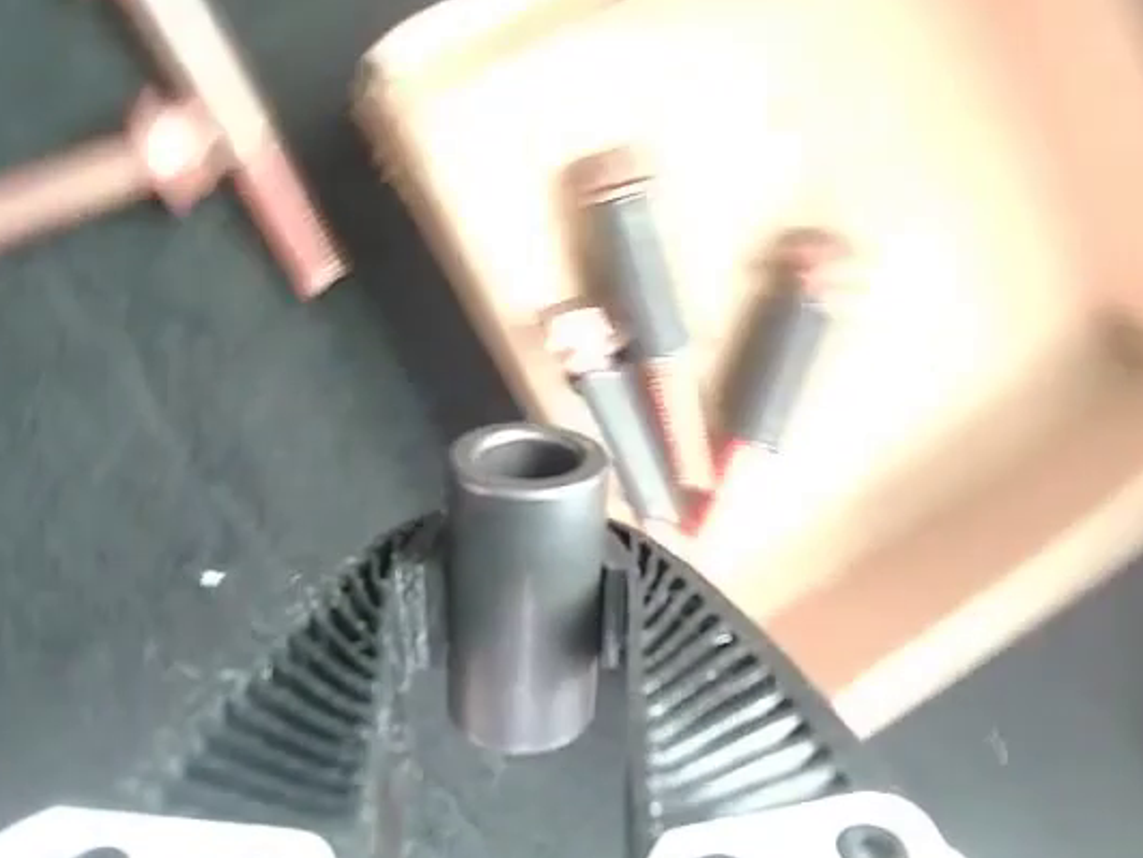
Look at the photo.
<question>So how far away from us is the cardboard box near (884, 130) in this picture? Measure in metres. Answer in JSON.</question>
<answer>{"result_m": 0.246}</answer>
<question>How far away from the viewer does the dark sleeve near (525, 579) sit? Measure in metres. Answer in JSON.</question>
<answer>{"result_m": 0.114}</answer>
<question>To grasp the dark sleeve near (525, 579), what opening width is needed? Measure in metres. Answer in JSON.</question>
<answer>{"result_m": 0.019}</answer>
